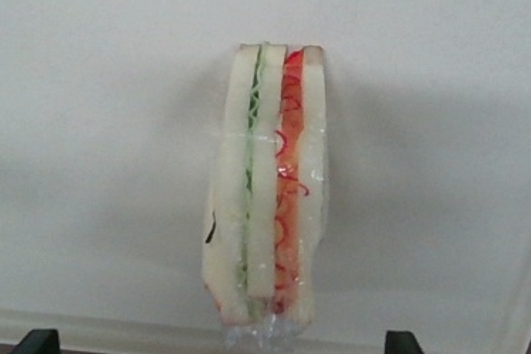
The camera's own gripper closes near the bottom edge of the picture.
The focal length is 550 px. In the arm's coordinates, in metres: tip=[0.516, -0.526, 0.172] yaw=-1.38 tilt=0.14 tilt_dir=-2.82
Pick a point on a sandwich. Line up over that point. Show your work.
Sandwich: at (267, 199)
Where the gripper would land: (235, 221)
Offset right in the image: about 0.015 m
Offset up in the image: about 0.008 m
Image right, in the arm's axes = (cos(yaw), sin(yaw)) = (cos(-1.38), sin(-1.38)) = (0.190, -0.982)
Image up, in the arm's axes = (-sin(yaw), cos(yaw)) = (0.982, 0.190)
Move = offset right * image right + offset up * image up = 0.015 * (0.190, -0.982) + 0.008 * (0.982, 0.190) = (0.011, -0.013) m
Goal = tip + move = (0.516, -0.526) + (0.011, -0.013) = (0.527, -0.539) m
Distance to move = sqrt(0.011^2 + (-0.013)^2) = 0.017 m
Lined up already (within 0.02 m)? 0.017 < 0.02, so yes
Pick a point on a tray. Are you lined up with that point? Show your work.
Tray: at (66, 97)
Where the gripper would land: (235, 221)
Offset right in the image: about -0.097 m
Offset up in the image: about 0.040 m
Image right, in the arm's axes = (cos(yaw), sin(yaw)) = (cos(-1.38), sin(-1.38)) = (0.190, -0.982)
Image up, in the arm's axes = (-sin(yaw), cos(yaw)) = (0.982, 0.190)
Move = offset right * image right + offset up * image up = -0.097 * (0.190, -0.982) + 0.040 * (0.982, 0.190) = (0.021, 0.103) m
Goal = tip + move = (0.516, -0.526) + (0.021, 0.103) = (0.537, -0.423) m
Distance to move = sqrt(0.021^2 + 0.103^2) = 0.105 m
Lined up (within 0.02 m)? 0.105 >= 0.02, so no
